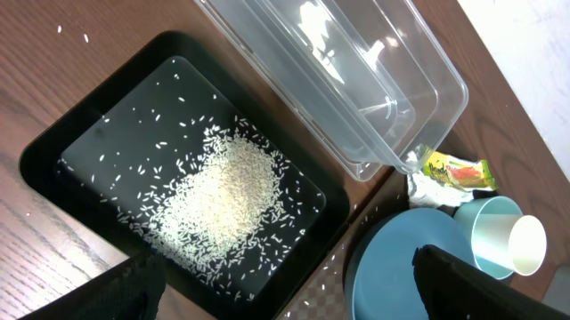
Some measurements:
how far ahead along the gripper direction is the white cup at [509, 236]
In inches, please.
8.4 in.

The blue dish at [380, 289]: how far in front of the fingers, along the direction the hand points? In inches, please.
8.0 in.

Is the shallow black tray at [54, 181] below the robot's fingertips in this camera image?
No.

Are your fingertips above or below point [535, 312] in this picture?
Above.

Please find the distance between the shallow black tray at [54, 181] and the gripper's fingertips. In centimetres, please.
26.8 cm.

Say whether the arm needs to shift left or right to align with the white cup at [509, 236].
Right.

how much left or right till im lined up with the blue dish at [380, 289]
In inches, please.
5.0 in to the right.

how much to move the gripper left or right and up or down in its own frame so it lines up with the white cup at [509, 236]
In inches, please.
11.1 in to the right, 6.8 in down.

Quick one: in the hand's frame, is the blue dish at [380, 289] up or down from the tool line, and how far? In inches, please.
10.1 in down.

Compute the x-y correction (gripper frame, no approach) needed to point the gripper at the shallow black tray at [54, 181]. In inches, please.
8.3 in to the left, 2.4 in down.

